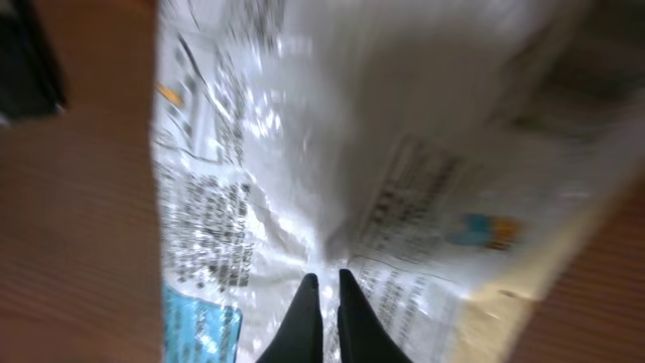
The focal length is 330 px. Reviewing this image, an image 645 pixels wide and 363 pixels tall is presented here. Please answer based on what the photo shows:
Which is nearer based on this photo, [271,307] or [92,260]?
[271,307]

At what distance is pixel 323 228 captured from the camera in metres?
0.126

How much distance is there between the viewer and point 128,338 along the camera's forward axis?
0.187 metres

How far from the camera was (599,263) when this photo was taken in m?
0.110

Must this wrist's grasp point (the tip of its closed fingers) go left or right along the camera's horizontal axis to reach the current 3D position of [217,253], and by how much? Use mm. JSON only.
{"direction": "left", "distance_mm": 45}

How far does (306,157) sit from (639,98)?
0.099 metres

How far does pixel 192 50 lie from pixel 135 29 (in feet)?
0.080

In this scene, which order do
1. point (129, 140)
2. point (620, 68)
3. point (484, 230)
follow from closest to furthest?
point (620, 68) < point (484, 230) < point (129, 140)

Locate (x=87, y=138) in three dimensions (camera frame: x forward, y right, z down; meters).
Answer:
(0.142, -0.102, -0.018)

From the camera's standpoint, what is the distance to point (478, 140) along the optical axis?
10.5cm

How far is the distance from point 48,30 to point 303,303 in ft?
0.472

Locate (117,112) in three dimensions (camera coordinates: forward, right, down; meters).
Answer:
(0.133, -0.083, -0.028)

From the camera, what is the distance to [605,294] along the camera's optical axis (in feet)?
0.370

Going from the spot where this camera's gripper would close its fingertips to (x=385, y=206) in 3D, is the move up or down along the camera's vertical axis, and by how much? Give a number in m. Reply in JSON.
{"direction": "up", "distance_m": 0.025}

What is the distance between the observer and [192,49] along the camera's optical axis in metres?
0.115

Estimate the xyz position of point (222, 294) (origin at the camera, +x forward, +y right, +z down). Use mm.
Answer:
(150, -45, 53)

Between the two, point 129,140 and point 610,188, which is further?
point 129,140

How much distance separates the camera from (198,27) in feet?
0.367

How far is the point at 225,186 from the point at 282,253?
36 mm

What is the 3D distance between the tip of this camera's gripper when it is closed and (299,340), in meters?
0.035

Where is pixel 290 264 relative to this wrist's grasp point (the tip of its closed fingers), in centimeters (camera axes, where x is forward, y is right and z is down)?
(4.0, -1.2, 0.0)

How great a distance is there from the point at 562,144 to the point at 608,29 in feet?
0.105

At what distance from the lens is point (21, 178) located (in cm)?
16.0

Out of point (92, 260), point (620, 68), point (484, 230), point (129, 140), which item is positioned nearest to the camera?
point (620, 68)

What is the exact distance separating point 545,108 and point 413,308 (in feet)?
0.280

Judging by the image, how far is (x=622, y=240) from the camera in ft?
0.345

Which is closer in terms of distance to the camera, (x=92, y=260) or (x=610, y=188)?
(x=610, y=188)
